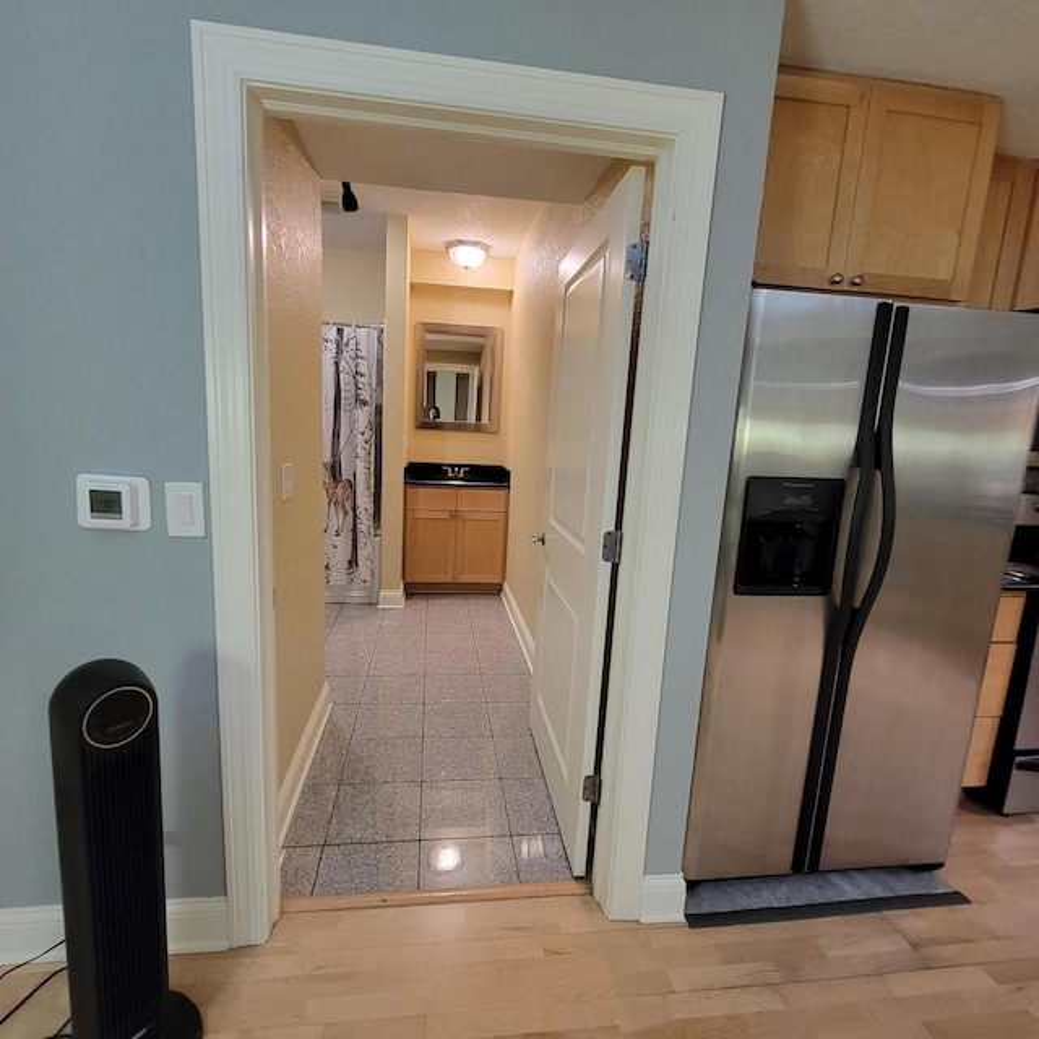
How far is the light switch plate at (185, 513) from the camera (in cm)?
125.4
